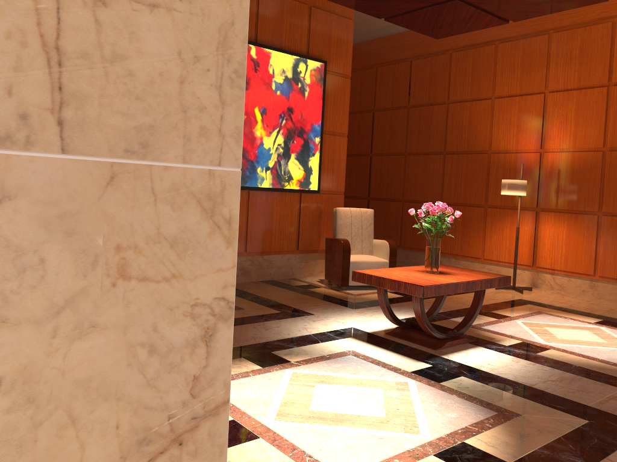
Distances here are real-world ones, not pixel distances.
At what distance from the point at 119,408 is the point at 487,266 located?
7772 mm

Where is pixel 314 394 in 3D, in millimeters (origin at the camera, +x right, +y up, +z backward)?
(33, -1058, -3054)

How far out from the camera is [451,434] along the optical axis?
2629mm

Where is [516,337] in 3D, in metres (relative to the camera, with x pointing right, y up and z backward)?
(1.79, -1.10, -4.59)

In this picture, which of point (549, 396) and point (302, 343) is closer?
point (549, 396)

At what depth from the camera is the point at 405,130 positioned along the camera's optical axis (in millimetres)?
9105

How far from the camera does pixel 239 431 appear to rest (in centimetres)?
255

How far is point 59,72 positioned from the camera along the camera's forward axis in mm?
659

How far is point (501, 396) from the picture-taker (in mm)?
3175

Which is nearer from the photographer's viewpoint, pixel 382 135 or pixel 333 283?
pixel 333 283

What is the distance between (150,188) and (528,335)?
4.59 m

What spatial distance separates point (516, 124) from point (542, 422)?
18.1 ft

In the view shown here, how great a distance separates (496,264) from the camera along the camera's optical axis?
7.80 m

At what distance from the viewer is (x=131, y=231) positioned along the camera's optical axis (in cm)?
73

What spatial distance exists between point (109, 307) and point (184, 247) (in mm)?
131

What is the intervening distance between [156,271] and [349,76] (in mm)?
6942

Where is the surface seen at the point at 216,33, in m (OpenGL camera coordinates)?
(-0.14, 0.26, -0.79)

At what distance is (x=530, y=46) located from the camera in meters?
7.41

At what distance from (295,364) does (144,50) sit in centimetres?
310

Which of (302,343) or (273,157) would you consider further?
(273,157)

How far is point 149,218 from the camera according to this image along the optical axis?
0.74m

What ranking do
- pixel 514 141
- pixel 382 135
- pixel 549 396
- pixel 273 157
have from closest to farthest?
pixel 549 396 < pixel 273 157 < pixel 514 141 < pixel 382 135

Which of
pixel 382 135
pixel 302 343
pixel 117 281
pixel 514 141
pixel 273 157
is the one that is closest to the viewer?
pixel 117 281
